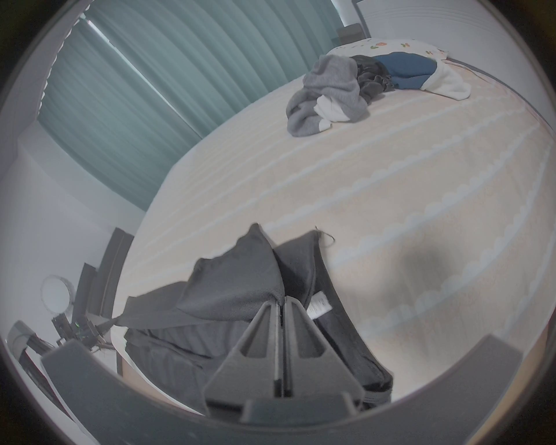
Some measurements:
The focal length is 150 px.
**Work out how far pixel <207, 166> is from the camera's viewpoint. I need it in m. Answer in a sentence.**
The camera is separated from pixel <207, 166> by 0.539 m.

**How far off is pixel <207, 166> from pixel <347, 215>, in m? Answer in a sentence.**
A straight line from pixel <347, 215> to pixel <207, 166> would be 0.557 m long.

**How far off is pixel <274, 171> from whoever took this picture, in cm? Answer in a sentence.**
The estimated depth of pixel <274, 171> from the camera is 28.8 cm.

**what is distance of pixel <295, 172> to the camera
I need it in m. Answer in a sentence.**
The estimated depth of pixel <295, 172> from the camera is 0.257 m.

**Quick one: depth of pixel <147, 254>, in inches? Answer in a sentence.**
The camera is separated from pixel <147, 254> by 17.8 in.

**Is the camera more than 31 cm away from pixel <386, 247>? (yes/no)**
no

